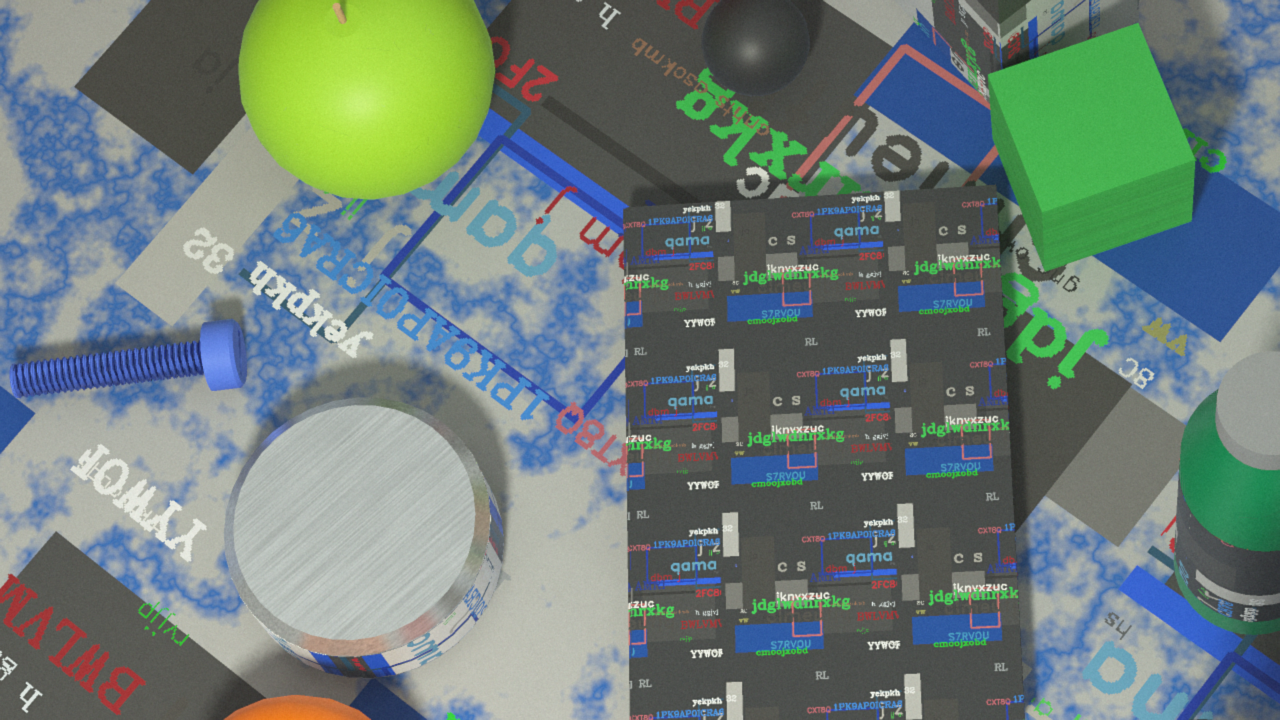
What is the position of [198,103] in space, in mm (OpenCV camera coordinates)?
(-150, -87, 1193)

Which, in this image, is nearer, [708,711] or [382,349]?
[708,711]

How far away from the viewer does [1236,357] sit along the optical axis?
1115 mm

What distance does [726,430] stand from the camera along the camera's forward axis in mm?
1112

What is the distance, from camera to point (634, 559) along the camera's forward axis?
110.1 centimetres

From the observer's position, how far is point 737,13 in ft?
3.74

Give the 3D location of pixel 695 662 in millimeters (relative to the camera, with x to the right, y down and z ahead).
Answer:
(17, 94, 1087)

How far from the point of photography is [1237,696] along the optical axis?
3.536ft

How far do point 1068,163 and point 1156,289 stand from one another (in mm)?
62

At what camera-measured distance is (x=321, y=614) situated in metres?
1.09

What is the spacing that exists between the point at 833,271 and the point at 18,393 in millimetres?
270

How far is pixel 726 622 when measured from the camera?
1090 mm

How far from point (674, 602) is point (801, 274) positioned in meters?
0.12

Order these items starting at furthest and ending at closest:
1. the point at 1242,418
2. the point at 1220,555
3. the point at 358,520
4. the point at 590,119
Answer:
the point at 590,119 → the point at 358,520 → the point at 1220,555 → the point at 1242,418

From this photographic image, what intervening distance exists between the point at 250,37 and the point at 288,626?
191 millimetres

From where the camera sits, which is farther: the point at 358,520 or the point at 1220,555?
the point at 358,520

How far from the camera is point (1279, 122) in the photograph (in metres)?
1.14

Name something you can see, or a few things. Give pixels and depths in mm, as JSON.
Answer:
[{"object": "block", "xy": [1092, 147], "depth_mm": 1092}, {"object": "can", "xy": [364, 537], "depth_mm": 1094}]
